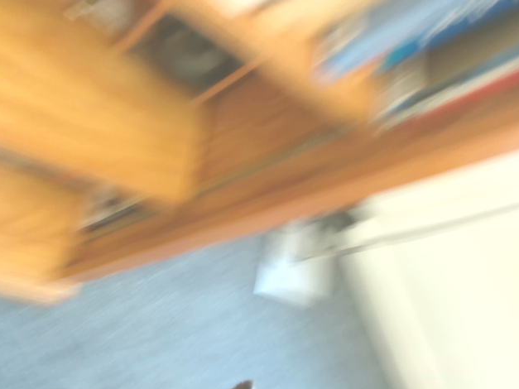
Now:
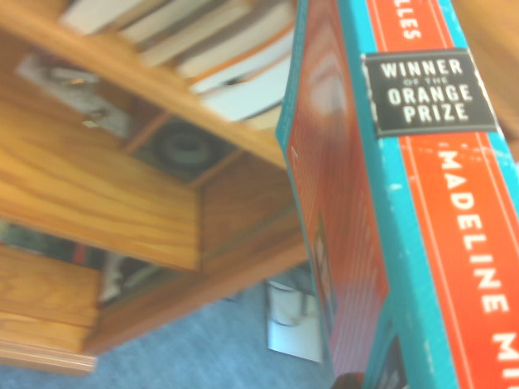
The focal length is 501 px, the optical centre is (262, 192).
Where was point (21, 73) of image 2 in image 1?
out of view
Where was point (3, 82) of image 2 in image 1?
out of view
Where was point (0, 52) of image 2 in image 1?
out of view
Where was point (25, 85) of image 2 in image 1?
out of view
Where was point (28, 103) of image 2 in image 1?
out of view
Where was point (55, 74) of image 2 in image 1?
out of view
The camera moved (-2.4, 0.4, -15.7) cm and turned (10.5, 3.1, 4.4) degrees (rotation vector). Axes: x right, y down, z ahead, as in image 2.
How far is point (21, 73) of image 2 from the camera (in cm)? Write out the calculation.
Same point in image 1: out of view, so can't triangulate
Estimated depth ≈ 73.1 cm
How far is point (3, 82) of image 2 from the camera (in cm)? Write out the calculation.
Same point in image 1: out of view, so can't triangulate
Estimated depth ≈ 72.3 cm
